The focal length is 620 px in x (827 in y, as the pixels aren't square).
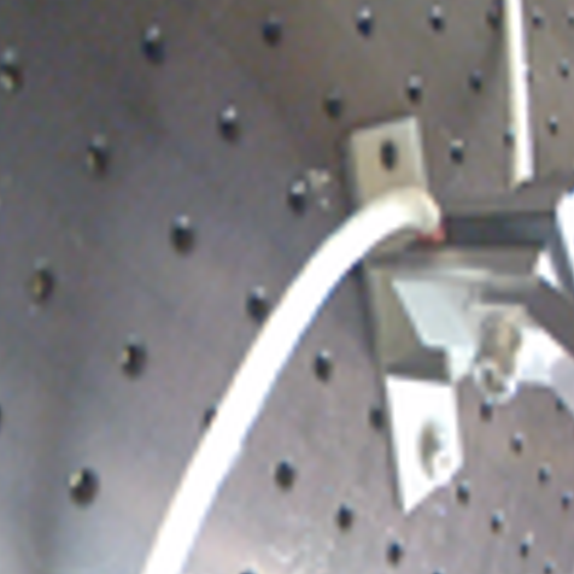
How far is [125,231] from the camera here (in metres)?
0.14

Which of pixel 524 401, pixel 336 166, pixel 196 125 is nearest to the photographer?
pixel 196 125

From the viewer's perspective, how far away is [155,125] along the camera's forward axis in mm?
142

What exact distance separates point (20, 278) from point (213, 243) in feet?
0.16

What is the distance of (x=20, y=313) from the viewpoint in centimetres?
12.4

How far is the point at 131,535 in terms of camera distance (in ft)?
0.45

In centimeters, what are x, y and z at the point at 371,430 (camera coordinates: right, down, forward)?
(2.5, 3.2, 18.2)

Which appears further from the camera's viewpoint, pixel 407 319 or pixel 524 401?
pixel 524 401

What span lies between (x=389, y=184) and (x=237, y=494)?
81 millimetres

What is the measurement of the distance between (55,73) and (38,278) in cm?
3.4

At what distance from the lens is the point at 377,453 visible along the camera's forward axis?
18.4cm

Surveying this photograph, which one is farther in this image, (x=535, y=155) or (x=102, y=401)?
(x=535, y=155)

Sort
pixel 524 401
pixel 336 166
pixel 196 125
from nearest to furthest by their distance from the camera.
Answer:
1. pixel 196 125
2. pixel 336 166
3. pixel 524 401

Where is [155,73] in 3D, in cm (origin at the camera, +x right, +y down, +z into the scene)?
(-3.1, -3.8, 14.3)

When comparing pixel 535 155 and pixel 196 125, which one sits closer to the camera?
pixel 196 125

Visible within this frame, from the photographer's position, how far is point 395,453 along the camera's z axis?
0.608ft

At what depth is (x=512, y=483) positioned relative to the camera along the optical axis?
227mm

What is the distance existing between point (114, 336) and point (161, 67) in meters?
0.05

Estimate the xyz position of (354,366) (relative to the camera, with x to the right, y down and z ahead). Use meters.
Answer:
(0.019, 0.017, 0.178)

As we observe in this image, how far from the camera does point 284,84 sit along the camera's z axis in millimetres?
164

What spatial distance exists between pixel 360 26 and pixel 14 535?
14.5cm

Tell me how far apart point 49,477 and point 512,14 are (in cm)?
20.4

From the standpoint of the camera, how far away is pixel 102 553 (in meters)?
0.13
